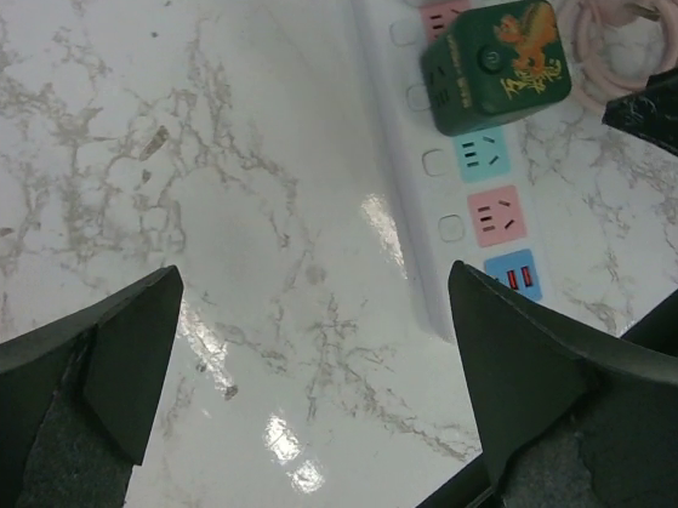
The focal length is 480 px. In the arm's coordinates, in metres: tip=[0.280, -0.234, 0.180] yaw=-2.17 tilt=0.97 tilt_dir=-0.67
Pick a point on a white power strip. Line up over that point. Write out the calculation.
White power strip: at (479, 229)
Going straight down, the gripper lands at: (290, 268)
Offset right in the image ~ 0.118 m
Offset up in the image ~ 0.025 m
Image right, in the arm's axes = (cos(yaw), sin(yaw)) = (cos(-2.17), sin(-2.17)) = (-0.564, -0.826)
Image up, in the arm's axes = (-sin(yaw), cos(yaw)) = (0.826, -0.564)
Move = offset right * image right + offset up * image up = 0.118 * (-0.564, -0.826) + 0.025 * (0.826, -0.564) = (-0.046, -0.112) m
Goal = tip + move = (0.280, -0.234) + (-0.046, -0.112) = (0.234, -0.346) m
Distance to move = sqrt((-0.046)**2 + (-0.112)**2) = 0.121 m
Lined up to begin with (within 0.02 m)? 0.121 >= 0.02, so no
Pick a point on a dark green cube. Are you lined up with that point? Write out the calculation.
Dark green cube: at (496, 68)
Going straight down, the gripper lands at: (290, 268)
Offset right in the image ~ 0.100 m
Offset up in the image ~ 0.102 m
Image right, in the arm's axes = (cos(yaw), sin(yaw)) = (cos(-2.17), sin(-2.17)) = (-0.564, -0.826)
Image up, in the arm's axes = (-sin(yaw), cos(yaw)) = (0.826, -0.564)
Move = offset right * image right + offset up * image up = 0.100 * (-0.564, -0.826) + 0.102 * (0.826, -0.564) = (0.028, -0.140) m
Goal = tip + move = (0.280, -0.234) + (0.028, -0.140) = (0.308, -0.374) m
Distance to move = sqrt(0.028**2 + (-0.140)**2) = 0.143 m
Lined up (within 0.02 m)? 0.143 >= 0.02, so no
